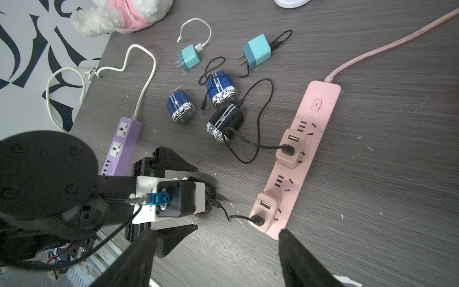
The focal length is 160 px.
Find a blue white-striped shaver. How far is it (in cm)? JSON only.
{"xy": [180, 107], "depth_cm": 35.1}
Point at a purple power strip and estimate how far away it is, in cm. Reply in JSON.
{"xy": [115, 165], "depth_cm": 39.1}
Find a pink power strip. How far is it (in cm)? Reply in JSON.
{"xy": [316, 108], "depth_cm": 24.1}
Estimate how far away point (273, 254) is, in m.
0.245
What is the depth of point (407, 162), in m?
0.208
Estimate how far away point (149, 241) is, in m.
0.090
